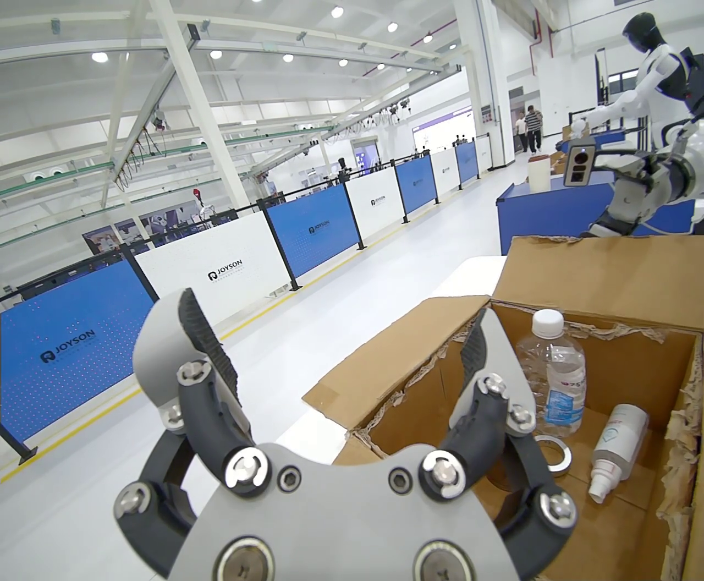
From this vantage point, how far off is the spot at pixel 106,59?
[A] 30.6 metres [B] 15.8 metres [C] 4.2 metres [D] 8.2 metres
C
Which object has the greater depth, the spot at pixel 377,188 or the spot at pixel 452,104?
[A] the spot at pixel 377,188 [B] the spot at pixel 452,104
B
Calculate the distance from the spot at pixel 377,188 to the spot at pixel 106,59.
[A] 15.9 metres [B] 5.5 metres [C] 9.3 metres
B
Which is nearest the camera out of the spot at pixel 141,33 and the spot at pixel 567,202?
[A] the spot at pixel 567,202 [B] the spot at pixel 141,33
A
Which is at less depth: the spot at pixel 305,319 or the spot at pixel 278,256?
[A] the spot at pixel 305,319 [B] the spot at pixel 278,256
A
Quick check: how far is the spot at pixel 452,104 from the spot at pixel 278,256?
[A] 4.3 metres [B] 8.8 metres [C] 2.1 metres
B
